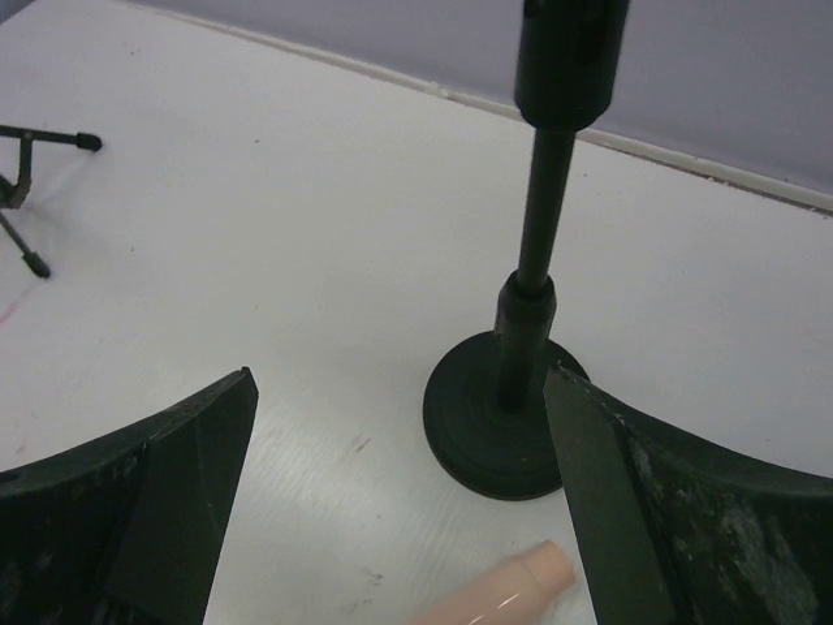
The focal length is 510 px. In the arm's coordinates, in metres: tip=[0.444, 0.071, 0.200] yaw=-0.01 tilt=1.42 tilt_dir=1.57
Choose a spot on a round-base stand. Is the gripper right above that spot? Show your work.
Round-base stand: pixel (499, 452)
Spot straight below the gripper: (436, 509)
Gap right in the picture ≈ 0.039 m
Gap up in the picture ≈ 0.028 m
Picture right, in the arm's axes = (cos(yaw), sin(yaw)) = (cos(-0.01), sin(-0.01)) = (1.000, -0.010)
Picture up, in the arm's axes = (-sin(yaw), cos(yaw)) = (0.010, 1.000)
Move = gap right × picture right + gap up × picture up = 0.039 × (1.000, -0.010) + 0.028 × (0.010, 1.000) = (0.039, 0.028) m
Target = tip + move = (0.444, 0.071) + (0.039, 0.028) = (0.483, 0.099) m
Distance to move = √(0.039² + 0.028²) = 0.048 m
Lined up (within 0.02 m)? 0.048 ≥ 0.02, so no
